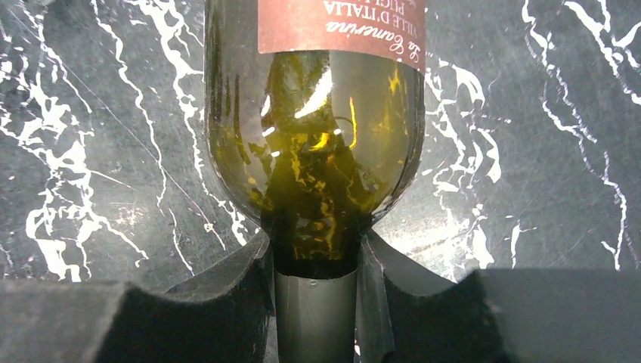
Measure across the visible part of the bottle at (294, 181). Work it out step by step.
Physical size ≈ 5.9 cm
Opposite edges: (221, 181), (410, 181)
Size in the image = 410 - 221 = 189 px
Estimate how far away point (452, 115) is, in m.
0.217
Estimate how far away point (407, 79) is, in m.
0.092
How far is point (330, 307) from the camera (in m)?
0.105
